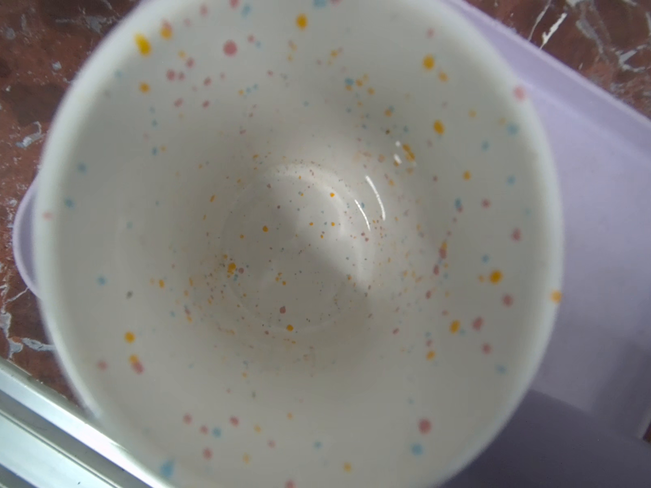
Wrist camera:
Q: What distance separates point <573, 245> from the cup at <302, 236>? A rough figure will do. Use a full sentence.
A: The estimated distance from the cup at <302, 236> to point <573, 245> is 14 cm.
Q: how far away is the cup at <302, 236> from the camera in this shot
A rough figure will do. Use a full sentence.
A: The depth at the cup at <302, 236> is 13 cm.
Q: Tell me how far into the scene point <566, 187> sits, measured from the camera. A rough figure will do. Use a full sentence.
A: By my estimate, point <566, 187> is 16 cm from the camera.
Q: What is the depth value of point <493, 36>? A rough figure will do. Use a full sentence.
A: Along the camera's viewing axis, point <493, 36> is 15 cm out.
